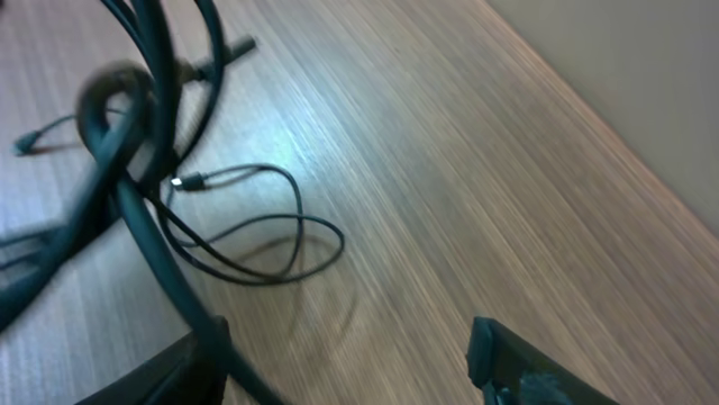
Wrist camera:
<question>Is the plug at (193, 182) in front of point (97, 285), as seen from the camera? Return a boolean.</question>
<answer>False</answer>
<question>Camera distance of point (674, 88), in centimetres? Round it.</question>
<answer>About 29 cm.</answer>
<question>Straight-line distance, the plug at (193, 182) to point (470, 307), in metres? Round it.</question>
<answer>About 0.23 m.</answer>
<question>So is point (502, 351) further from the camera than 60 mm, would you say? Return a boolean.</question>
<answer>True</answer>
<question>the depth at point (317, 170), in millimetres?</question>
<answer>About 303 mm.</answer>
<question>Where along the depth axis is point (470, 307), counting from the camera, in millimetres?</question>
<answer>About 260 mm.</answer>
